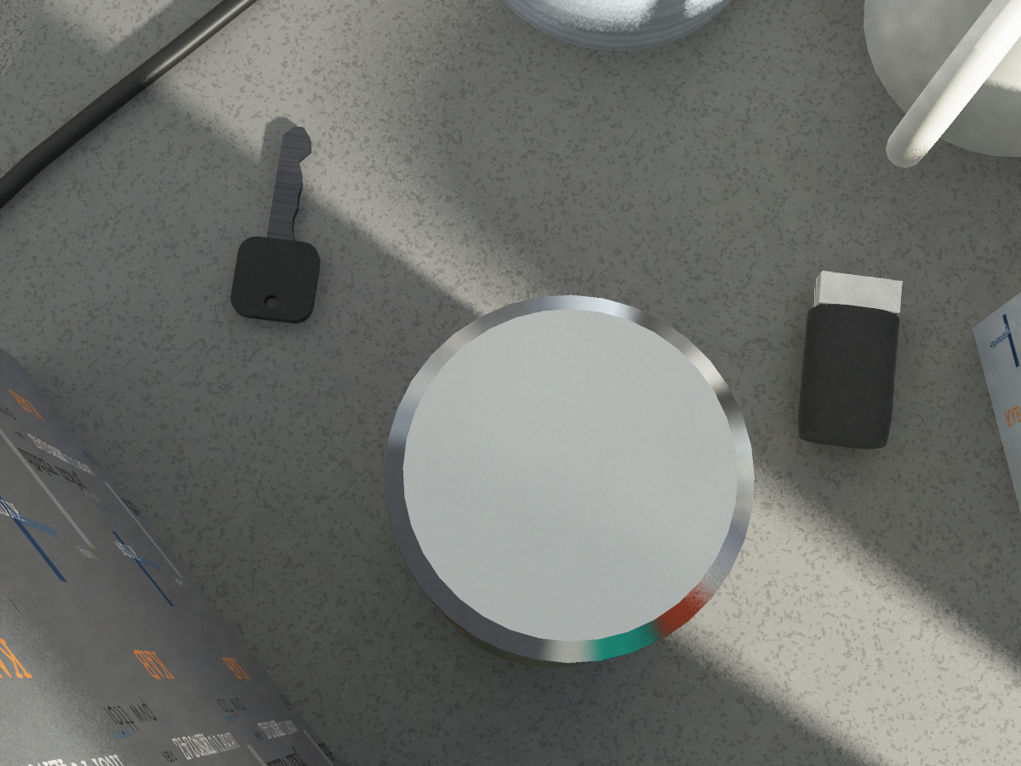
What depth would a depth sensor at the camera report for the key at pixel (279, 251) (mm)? 402
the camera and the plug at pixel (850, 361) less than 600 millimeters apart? Yes.
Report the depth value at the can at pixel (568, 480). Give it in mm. 283
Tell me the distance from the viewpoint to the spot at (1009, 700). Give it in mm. 383
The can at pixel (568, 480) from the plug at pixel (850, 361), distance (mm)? 129
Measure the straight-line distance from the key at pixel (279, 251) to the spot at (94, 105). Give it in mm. 68
